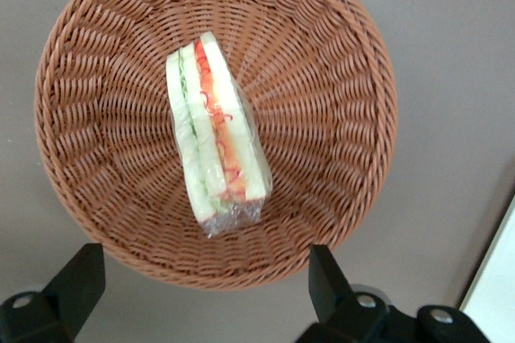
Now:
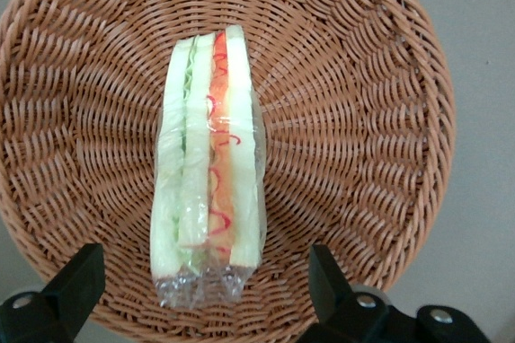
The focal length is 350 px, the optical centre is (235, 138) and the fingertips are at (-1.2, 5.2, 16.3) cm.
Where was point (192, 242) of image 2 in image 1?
[217, 191]
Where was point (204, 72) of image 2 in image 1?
[193, 74]
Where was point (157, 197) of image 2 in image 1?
[186, 170]
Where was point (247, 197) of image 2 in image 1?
[246, 153]
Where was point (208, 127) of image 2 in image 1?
[207, 114]
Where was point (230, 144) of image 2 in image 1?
[226, 121]
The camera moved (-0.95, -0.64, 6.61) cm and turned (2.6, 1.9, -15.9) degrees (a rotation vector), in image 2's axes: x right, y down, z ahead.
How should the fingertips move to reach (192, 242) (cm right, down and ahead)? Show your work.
Match in image 1: (217, 191)
Lens distortion: small
Corrected for the turn = (217, 191) rotated by (-2.6, -1.9, 15.9) degrees = (189, 199)
Parallax in y = 199 - 242 = -43 px
Pixels from centre = 199 - 138 = 61 px
Depth = (focal length * move down - pixels from centre * move ahead) / parallax = (350 * (-0.64) - 61 * 6.61) / (-43) = (-224 - 403.21) / (-43) = -627.21 / (-43) = 14.6 cm
Right of the camera = (x - centre x) * depth / focal length = (192 - 235) * 14.6 / 350 = -1.8 cm
Down from the camera = (y - centre y) * depth / focal length = (242 - 138) * 14.6 / 350 = 4.3 cm
From the fingertips = (right, down, depth) - fingertips = (-1.8, 4.3, 14.6) - (-1.2, 5.2, 16.3) = (-0.6, -0.9, -1.7) cm
Is that point where the fingertips would close? maybe
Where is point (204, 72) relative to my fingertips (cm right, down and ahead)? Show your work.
Match in image 1: (193, 74)
Lens distortion: small
Corrected for the turn = (193, 74) rotated by (-2.6, -1.9, 15.9) degrees = (199, 79)
Parallax in y = 79 - 72 = 7 px, too small to triangulate
Depth by eye ≈ 19.8 cm
Right of the camera = (x - centre x) * depth / focal length = (204 - 235) * 19.8 / 350 = -1.8 cm
Down from the camera = (y - centre y) * depth / focal length = (72 - 138) * 19.8 / 350 = -3.7 cm
From the fingertips = (right, down, depth) - fingertips = (-1.8, -3.7, 19.8) - (-1.2, 5.2, 16.3) = (-0.6, -8.9, 3.5) cm
Is that point where the fingertips would close? no
